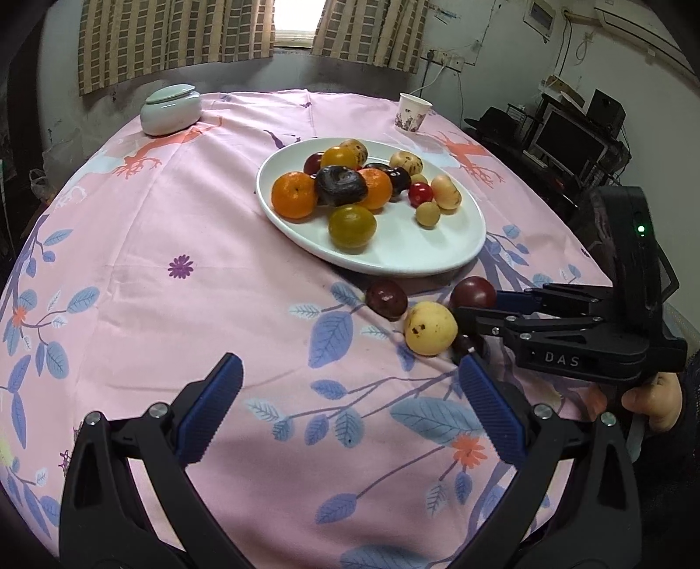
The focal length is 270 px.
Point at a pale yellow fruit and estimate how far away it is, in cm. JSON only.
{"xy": [431, 324], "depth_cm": 17.4}
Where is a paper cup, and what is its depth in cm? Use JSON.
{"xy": [414, 109], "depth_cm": 46.3}
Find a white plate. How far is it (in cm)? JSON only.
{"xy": [402, 250], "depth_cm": 25.4}
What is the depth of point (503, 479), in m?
0.117
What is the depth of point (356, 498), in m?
0.114
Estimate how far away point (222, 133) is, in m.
0.387
